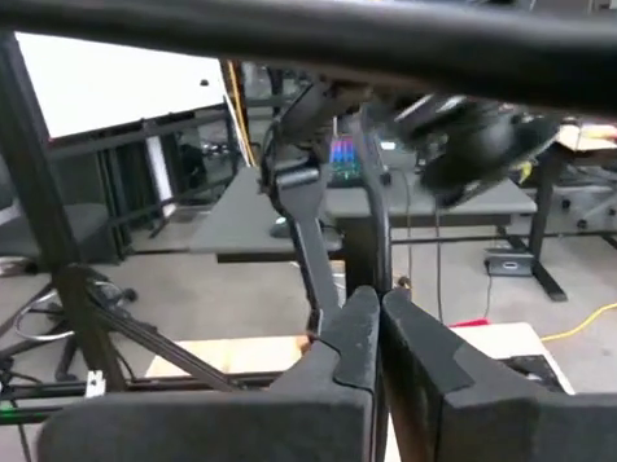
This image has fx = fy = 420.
Checking: how far is the surface at (14, 83) from my camera right now in m?
=> approx. 0.51 m
Find the distance between the surface at (214, 74) and the camera. I need it in m.
=> approx. 2.95 m
What's the as-the-crow-flies distance from the surface at (432, 366) to the surface at (214, 74) in m?
=> approx. 3.17 m
Need depth of the surface at (432, 366) from the camera. I need it in m.
=> approx. 0.06 m
Would the surface at (99, 212) be farther from the viewpoint than the surface at (271, 148)? (Y/N)
=> Y
Determine the additional camera distance of the surface at (173, 117) over the surface at (217, 309). I need it in m.
=> approx. 0.69 m
